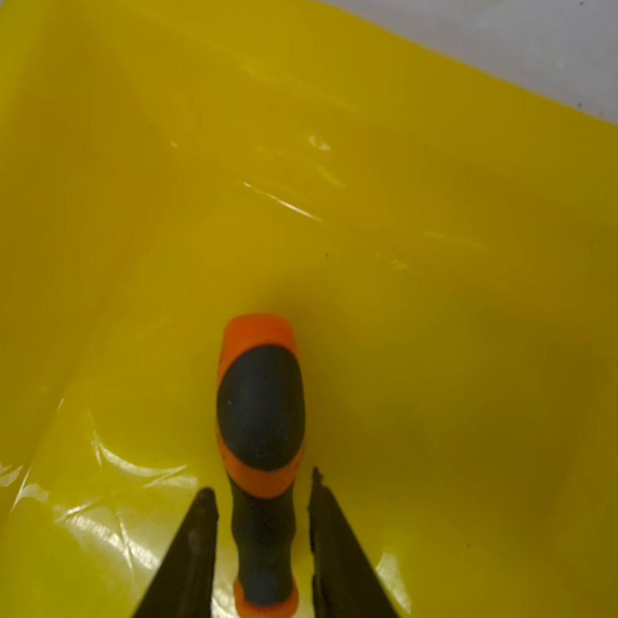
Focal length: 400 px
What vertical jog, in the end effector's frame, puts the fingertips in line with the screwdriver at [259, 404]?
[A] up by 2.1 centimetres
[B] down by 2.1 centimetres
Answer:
A
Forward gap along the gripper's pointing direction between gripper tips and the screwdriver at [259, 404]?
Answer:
0.8 centimetres
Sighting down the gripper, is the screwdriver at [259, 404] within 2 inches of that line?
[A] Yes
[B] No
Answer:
A
